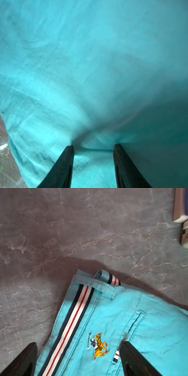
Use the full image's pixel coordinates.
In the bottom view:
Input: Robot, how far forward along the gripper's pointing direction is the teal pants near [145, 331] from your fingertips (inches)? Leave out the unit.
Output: 1.9
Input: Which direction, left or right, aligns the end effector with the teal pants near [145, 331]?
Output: right
